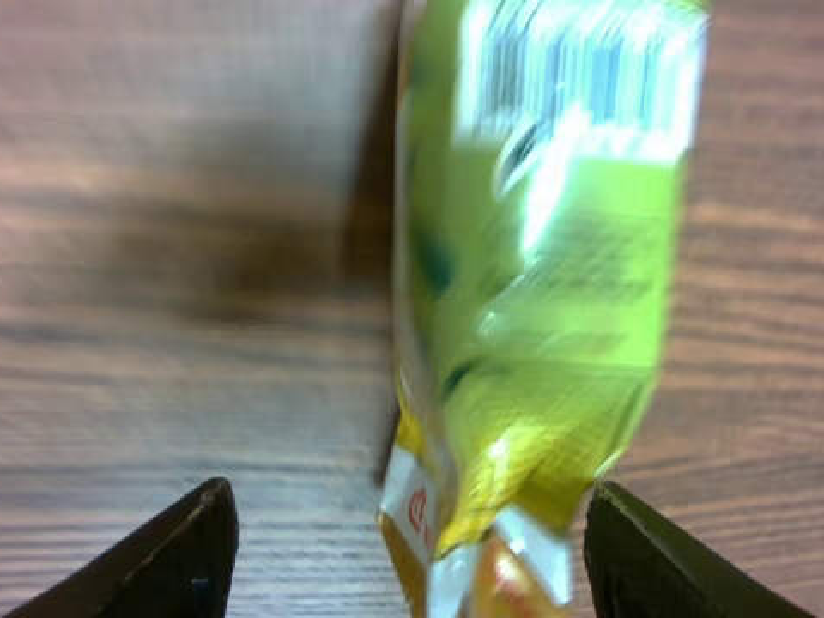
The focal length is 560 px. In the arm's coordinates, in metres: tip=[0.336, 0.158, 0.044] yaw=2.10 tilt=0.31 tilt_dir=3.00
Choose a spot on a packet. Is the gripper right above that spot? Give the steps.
Packet: pixel (548, 84)
Where the gripper would land: (370, 407)
Offset right in the picture ≈ 0.018 m
Offset up in the picture ≈ 0.069 m
Picture right, in the arm's axes = (cos(yaw), sin(yaw)) = (cos(2.10), sin(2.10)) = (-0.505, 0.863)
Picture up, in the arm's axes = (-sin(yaw), cos(yaw)) = (-0.863, -0.505)
Move = offset right · picture right + offset up · picture up = 0.018 · (-0.505, 0.863) + 0.069 · (-0.863, -0.505) = (-0.069, -0.019) m
Goal = tip + move = (0.336, 0.158) + (-0.069, -0.019) = (0.267, 0.139) m
Distance to move = √((-0.069)² + (-0.019)²) = 0.072 m
Lined up (within 0.02 m)? 0.072 ≥ 0.02, so no
